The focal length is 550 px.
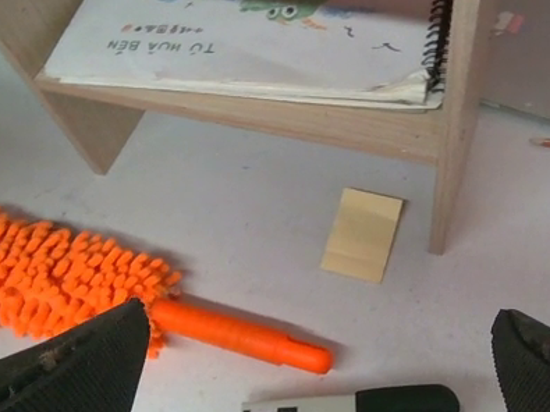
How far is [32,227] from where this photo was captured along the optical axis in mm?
479

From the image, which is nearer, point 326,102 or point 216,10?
point 326,102

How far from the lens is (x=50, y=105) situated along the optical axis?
464 millimetres

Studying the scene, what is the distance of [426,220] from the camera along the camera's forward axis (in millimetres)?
455

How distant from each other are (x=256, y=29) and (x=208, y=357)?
245 millimetres

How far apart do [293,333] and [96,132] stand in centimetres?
25.9

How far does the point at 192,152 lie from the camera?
54.2 cm

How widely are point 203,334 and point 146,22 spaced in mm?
236

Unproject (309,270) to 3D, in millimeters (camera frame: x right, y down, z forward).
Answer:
(29, 53, 448)

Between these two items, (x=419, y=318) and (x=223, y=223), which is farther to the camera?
(x=223, y=223)

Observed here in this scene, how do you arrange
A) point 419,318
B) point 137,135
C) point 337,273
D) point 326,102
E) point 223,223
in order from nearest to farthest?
1. point 326,102
2. point 419,318
3. point 337,273
4. point 223,223
5. point 137,135

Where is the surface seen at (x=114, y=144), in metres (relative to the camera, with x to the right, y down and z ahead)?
(-0.151, -0.058, 0.549)

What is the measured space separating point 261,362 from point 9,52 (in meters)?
0.291

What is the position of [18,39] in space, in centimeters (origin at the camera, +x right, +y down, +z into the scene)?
(-18.4, -11.9, 42.7)

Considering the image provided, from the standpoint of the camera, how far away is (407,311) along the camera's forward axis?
1.356ft

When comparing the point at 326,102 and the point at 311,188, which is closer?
the point at 326,102

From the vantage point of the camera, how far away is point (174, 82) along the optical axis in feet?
1.306

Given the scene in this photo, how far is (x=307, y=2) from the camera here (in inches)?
16.17

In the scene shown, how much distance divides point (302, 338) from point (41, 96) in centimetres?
27.9

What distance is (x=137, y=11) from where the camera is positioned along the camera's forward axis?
1.453 ft

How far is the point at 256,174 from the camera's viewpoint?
51.3 cm

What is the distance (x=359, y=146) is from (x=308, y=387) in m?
0.178

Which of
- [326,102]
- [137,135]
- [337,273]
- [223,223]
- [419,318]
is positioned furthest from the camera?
[137,135]
